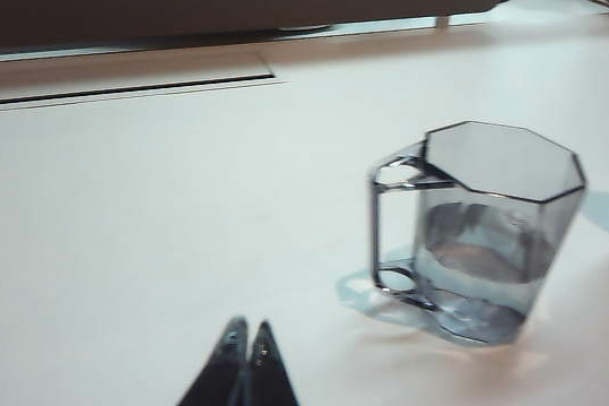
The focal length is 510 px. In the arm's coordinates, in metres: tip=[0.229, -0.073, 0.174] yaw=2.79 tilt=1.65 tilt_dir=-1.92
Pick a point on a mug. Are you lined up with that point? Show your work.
Mug: pixel (490, 261)
Where the gripper would land, going straight down: below the picture
Gap right in the picture ≈ 0.104 m
Gap up in the picture ≈ 0.143 m
Picture right, in the arm's axes = (cos(yaw), sin(yaw)) = (cos(2.79), sin(2.79)) = (-0.939, 0.344)
Picture up, in the arm's axes = (-sin(yaw), cos(yaw)) = (-0.344, -0.939)
Move = gap right × picture right + gap up × picture up = 0.104 × (-0.939, 0.344) + 0.143 × (-0.344, -0.939) = (-0.147, -0.099) m
New position = tip + move = (0.229, -0.073) + (-0.147, -0.099) = (0.082, -0.172) m
Length of the move = √((-0.147)² + (-0.099)²) = 0.177 m
Lined up (within 0.02 m)? 0.177 ≥ 0.02, so no
